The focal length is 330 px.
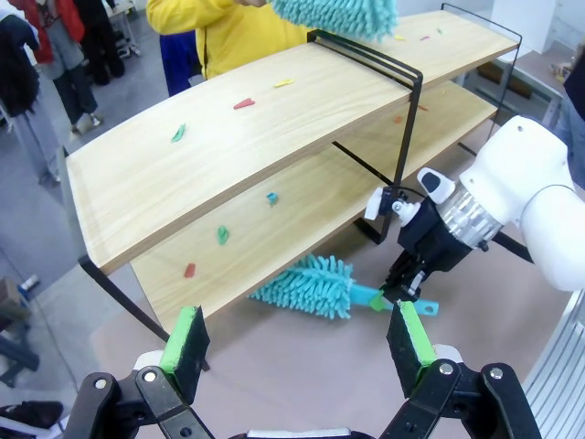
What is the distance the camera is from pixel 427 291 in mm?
576

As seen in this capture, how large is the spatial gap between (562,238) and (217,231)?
453 mm

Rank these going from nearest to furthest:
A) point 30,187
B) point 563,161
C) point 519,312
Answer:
1. point 563,161
2. point 519,312
3. point 30,187

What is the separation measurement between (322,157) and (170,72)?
216.0cm

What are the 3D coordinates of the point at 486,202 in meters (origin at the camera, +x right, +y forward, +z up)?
(0.227, 0.342, 0.025)

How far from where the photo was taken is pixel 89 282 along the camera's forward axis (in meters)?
1.624

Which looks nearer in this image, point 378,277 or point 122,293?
point 122,293

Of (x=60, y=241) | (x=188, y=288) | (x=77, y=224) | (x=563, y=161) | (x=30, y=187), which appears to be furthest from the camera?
(x=30, y=187)

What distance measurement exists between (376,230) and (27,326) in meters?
1.996

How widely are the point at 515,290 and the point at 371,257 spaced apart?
313 millimetres

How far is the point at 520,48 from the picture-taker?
4.745 feet

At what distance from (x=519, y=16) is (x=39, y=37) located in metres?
3.239

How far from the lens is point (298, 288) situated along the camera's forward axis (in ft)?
1.682

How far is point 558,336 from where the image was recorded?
57.7 cm

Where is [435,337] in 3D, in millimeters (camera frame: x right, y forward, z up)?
(250, 521, -199)

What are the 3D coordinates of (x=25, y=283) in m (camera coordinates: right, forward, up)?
(-1.688, 1.585, -0.376)

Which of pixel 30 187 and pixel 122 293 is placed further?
pixel 30 187

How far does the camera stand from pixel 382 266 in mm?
614

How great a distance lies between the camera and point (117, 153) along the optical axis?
0.333 metres

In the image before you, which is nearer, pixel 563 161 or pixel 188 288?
pixel 563 161

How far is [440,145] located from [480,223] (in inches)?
10.49

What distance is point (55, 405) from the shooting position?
116.0 cm

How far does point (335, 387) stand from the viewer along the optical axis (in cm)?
48.8
